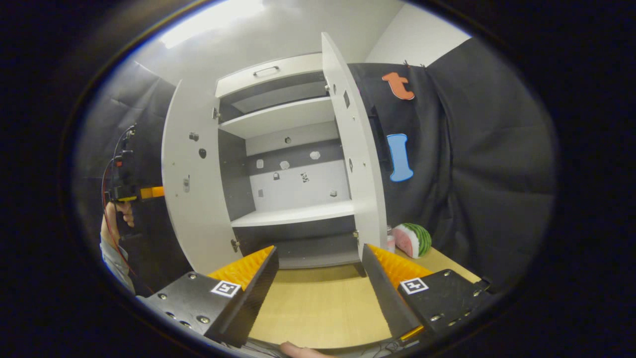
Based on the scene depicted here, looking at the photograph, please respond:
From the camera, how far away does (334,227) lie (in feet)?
2.689

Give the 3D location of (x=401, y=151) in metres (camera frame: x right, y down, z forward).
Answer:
(0.479, -0.208, 0.828)

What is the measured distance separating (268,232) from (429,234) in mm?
829

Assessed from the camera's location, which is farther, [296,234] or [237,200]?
[296,234]

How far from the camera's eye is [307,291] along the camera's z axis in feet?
1.527

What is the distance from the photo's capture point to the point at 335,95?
407 millimetres

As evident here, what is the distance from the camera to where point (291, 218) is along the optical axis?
540mm

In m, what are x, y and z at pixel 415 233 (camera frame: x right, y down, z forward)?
(0.438, 0.262, 0.604)

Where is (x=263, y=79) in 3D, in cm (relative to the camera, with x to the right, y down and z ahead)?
(-23.1, -48.3, 50.0)

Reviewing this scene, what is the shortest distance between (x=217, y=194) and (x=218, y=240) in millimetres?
179

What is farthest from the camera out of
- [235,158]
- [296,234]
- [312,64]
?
[296,234]

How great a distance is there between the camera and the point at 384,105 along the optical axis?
80.6 cm

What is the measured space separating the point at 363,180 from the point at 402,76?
3.416 ft

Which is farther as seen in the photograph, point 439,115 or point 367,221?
point 439,115

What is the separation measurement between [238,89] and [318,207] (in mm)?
688

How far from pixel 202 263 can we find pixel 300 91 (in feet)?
2.864

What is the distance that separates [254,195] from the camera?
0.811 metres

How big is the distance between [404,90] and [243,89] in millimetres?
935

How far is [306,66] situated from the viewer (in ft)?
1.624

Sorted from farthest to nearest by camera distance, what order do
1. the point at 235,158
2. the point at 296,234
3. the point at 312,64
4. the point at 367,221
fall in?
1. the point at 296,234
2. the point at 235,158
3. the point at 312,64
4. the point at 367,221

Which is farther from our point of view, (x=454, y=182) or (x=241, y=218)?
(x=454, y=182)

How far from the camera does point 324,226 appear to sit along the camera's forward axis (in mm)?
821

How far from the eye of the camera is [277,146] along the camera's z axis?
0.804 meters
